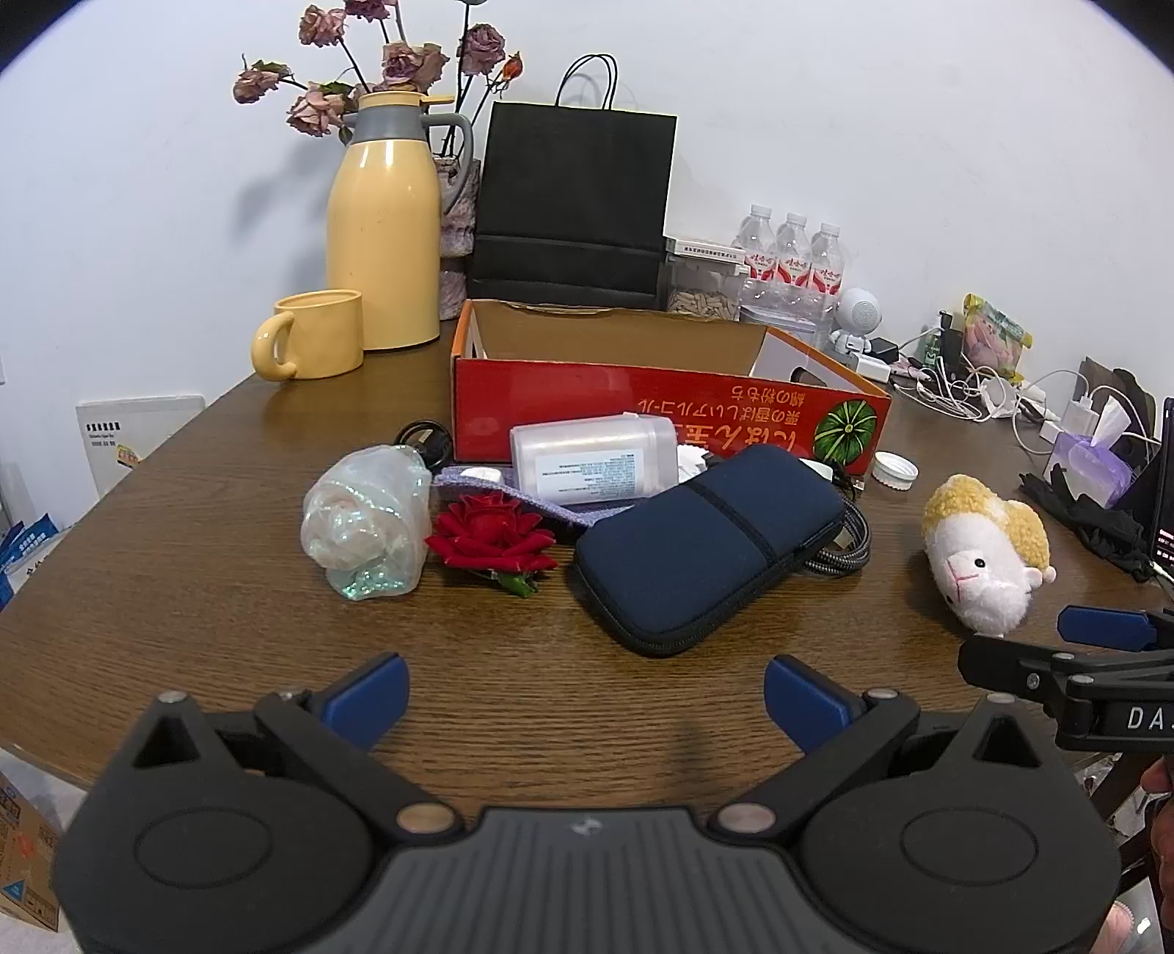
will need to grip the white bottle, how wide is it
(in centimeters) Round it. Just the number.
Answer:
4
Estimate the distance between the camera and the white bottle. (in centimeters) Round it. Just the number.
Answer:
27
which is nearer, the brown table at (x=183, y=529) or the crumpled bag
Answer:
crumpled bag
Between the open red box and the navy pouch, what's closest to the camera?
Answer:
navy pouch
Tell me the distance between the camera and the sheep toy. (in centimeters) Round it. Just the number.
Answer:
24
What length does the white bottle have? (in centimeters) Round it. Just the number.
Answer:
8
